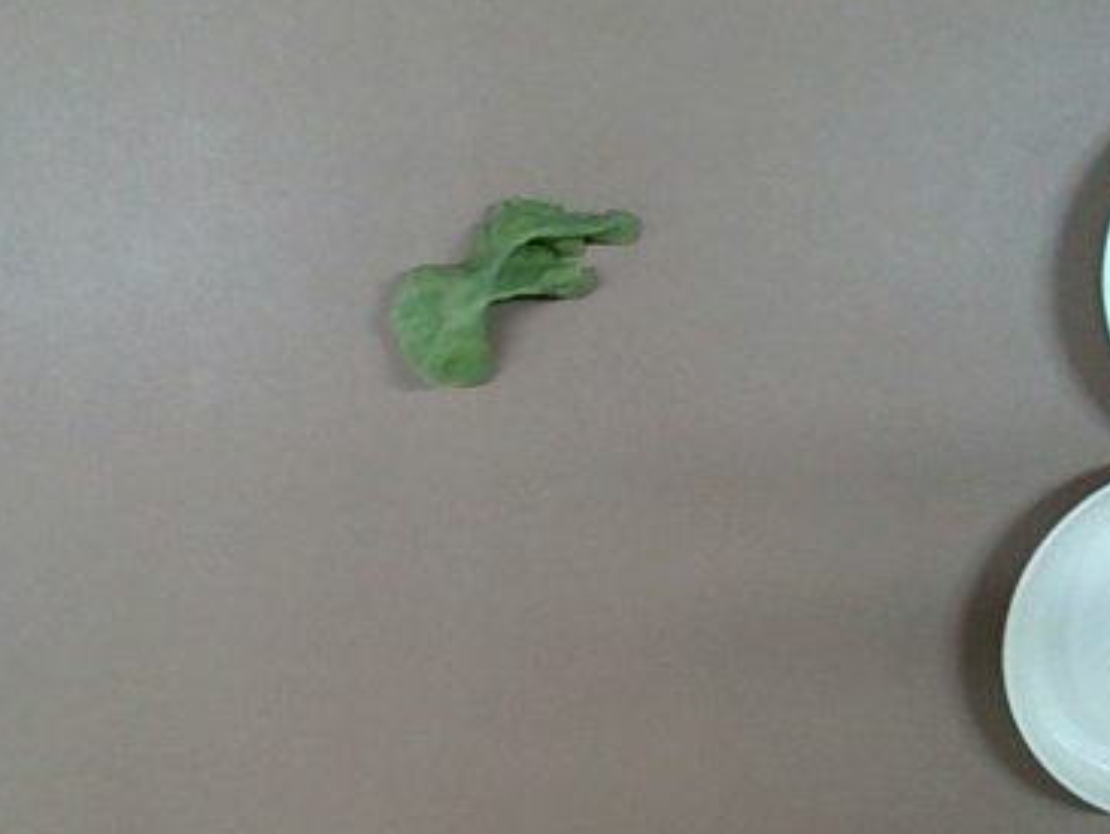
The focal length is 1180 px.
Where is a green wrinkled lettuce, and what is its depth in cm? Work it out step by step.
Position in the image: (529, 244)
Endpoints: (407, 358), (578, 212)
Apparent size = sqrt((578 - 407)**2 + (358 - 212)**2) = 225 px
Real size ~ 11.2 cm
Distance = focal length * real size / apparent size = 1180 * 11.2 / 225 = 58.7 cm
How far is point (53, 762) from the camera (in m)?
0.659
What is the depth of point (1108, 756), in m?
0.630
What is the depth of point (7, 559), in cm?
64.1
